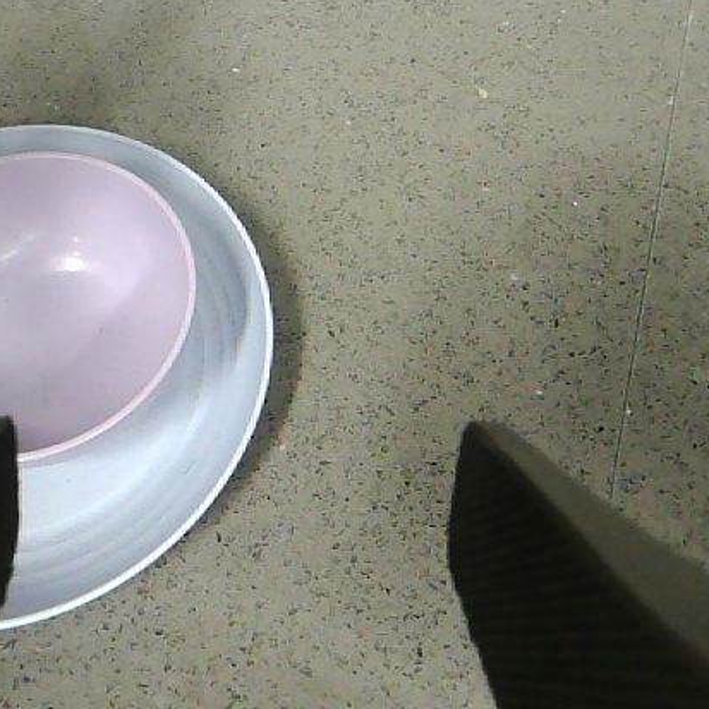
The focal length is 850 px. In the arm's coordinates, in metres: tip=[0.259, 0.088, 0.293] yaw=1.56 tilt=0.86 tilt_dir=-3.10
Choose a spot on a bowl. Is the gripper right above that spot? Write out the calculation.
Bowl: at (26, 292)
Going straight down, the gripper lands at: (264, 633)
Gap right in the picture ~ -0.105 m
Gap up in the picture ~ 0.139 m
Picture right, in the arm's axes = (cos(yaw), sin(yaw)) = (cos(1.56), sin(1.56)) = (0.011, 1.000)
Picture up, in the arm's axes = (-sin(yaw), cos(yaw)) = (-1.000, 0.011)
Move = gap right * picture right + gap up * picture up = -0.105 * (0.011, 1.000) + 0.139 * (-1.000, 0.011) = (-0.140, -0.103) m
Goal = tip + move = (0.259, 0.088) + (-0.140, -0.103) = (0.119, -0.015) m
Length of the move = sqrt((-0.140)**2 + (-0.103)**2) = 0.174 m
Lined up (within 0.02 m)? 0.174 >= 0.02, so no
